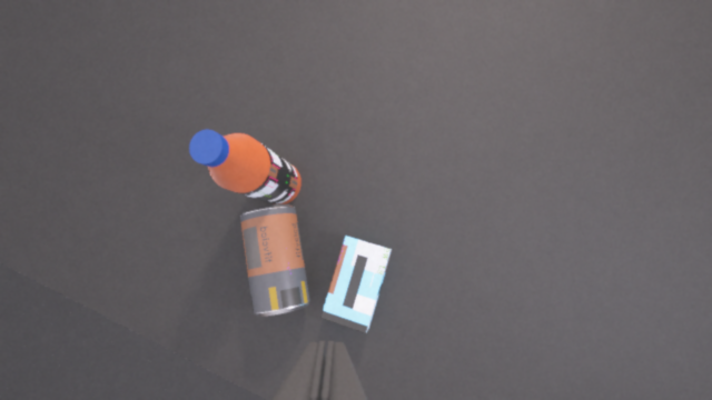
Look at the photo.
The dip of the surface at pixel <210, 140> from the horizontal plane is 0°.
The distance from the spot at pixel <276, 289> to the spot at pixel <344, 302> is 79 mm.
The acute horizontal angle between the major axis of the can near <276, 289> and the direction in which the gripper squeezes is 80°.
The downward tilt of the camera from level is 79°.
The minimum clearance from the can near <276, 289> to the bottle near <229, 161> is 8 mm.
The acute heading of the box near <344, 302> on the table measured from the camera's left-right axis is 73°.
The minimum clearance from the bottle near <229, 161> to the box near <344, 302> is 88 mm.
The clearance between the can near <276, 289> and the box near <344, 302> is 18 mm.
